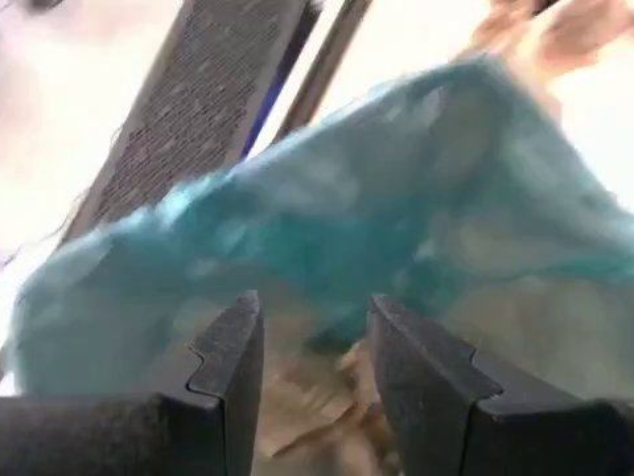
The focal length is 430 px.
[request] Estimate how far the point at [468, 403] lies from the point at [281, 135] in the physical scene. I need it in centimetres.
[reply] 37.2 centimetres or so.
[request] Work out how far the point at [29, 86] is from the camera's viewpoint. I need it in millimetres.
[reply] 1665 millimetres or so.
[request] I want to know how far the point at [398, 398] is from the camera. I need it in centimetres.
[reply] 8.6 centimetres, roughly.
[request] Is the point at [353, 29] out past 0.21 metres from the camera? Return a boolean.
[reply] true
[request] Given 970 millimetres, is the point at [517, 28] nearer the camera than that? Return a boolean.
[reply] true
